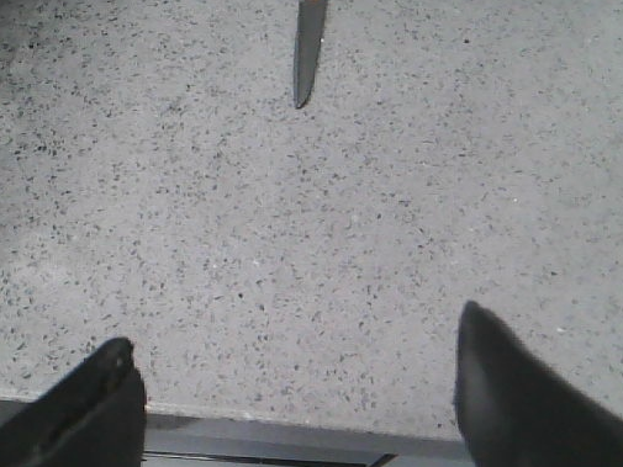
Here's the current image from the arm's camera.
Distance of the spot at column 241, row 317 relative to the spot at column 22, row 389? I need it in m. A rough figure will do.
Roughly 0.08 metres.

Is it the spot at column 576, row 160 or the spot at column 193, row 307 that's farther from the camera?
The spot at column 576, row 160.

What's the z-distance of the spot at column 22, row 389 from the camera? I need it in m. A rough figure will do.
Roughly 0.23 metres.

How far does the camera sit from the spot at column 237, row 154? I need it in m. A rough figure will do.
Roughly 0.29 metres.

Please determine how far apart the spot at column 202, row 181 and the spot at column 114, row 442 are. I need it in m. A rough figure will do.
Roughly 0.19 metres.

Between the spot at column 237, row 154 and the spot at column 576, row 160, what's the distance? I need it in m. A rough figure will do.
Roughly 0.17 metres.

